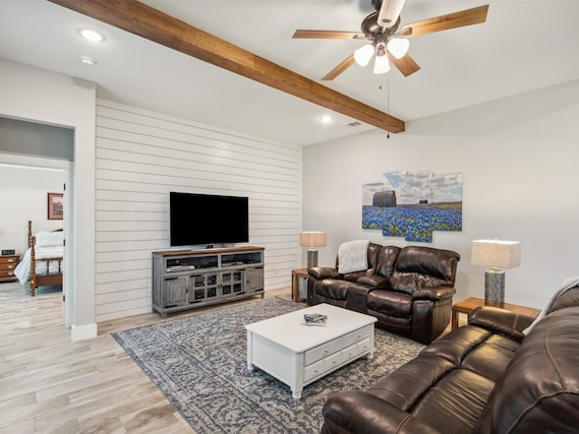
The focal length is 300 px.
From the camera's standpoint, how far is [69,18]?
2288 mm

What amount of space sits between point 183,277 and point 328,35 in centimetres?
341

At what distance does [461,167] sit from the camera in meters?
4.18

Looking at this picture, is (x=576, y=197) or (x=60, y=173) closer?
(x=576, y=197)

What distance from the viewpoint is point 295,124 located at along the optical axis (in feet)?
16.1

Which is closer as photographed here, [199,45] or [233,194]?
[199,45]

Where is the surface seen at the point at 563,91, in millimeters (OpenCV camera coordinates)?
(3039, -1391, 3435)

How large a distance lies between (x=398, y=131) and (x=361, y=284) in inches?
95.9

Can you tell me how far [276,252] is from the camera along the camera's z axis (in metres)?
5.91

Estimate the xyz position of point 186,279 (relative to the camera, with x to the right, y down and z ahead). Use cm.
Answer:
(-143, 86, 416)

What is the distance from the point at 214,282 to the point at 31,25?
3400 mm

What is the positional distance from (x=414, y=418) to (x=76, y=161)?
12.5 feet

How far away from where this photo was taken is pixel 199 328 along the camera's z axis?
357cm

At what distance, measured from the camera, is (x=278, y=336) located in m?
2.40

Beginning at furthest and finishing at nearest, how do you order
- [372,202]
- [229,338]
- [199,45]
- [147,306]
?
1. [372,202]
2. [147,306]
3. [229,338]
4. [199,45]

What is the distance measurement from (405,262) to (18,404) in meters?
4.09

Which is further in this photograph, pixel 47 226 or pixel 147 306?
pixel 47 226

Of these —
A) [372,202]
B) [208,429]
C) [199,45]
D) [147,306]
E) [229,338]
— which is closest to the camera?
[208,429]

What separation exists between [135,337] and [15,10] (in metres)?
3.09

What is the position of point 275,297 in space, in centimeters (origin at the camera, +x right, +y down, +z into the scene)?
(-25, 136, 510)

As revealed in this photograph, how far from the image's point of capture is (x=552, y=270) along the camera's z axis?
137 inches

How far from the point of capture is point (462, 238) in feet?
13.7

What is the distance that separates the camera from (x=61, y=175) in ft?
22.6
